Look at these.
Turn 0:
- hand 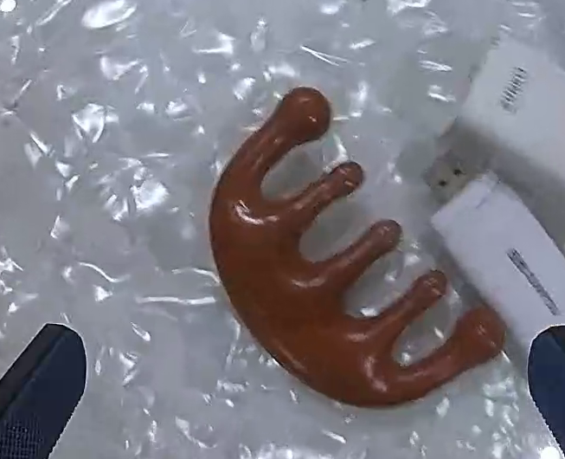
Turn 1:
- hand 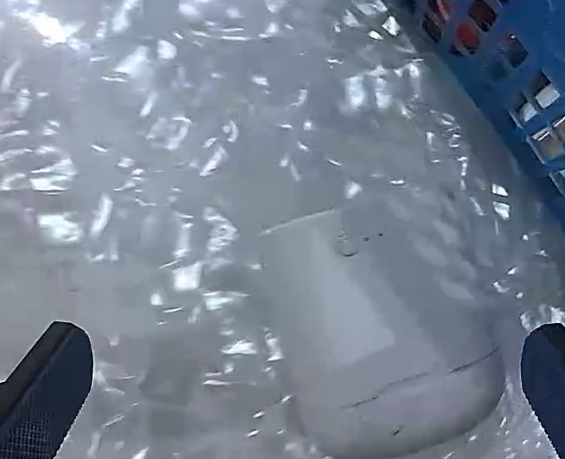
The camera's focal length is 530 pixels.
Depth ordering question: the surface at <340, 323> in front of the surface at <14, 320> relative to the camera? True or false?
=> true
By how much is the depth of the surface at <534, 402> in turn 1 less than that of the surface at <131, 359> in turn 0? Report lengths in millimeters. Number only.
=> 59
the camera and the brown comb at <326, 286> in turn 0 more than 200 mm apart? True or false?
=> false
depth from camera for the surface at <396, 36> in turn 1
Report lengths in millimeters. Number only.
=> 160
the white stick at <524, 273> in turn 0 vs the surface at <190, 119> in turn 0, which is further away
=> surface at <190, 119> in turn 0
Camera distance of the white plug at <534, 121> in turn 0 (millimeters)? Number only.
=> 139
